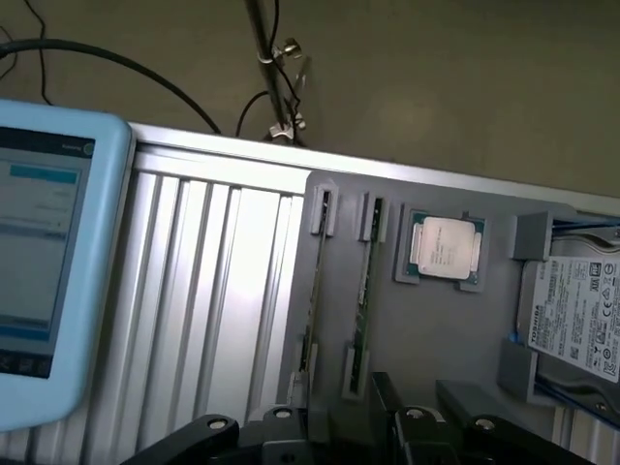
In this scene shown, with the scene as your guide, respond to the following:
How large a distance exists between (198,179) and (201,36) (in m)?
1.069

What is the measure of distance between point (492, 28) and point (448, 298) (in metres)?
1.229

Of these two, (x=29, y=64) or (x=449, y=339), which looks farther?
(x=29, y=64)

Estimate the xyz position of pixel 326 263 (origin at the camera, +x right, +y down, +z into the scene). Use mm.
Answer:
(13, 19, 283)

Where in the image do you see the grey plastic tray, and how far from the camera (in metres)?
[426,330], 0.282 metres

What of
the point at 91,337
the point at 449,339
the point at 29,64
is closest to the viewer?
the point at 91,337

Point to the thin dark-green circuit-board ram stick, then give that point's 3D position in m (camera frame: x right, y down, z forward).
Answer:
(365,281), at (0.040, 0.032, 0.272)

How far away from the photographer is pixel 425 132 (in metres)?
1.151

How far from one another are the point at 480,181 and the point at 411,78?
0.992 meters

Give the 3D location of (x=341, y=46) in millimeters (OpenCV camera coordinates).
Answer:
(99, -582, 1162)

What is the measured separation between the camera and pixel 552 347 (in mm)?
234

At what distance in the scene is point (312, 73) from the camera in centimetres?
115.3

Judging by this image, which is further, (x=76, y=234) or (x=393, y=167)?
(x=393, y=167)

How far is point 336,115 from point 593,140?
794 mm

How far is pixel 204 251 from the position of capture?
0.964ft

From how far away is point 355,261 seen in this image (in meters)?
0.283

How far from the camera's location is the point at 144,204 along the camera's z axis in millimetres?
293

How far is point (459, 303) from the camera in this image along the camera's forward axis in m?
0.283

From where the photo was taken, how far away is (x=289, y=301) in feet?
0.926
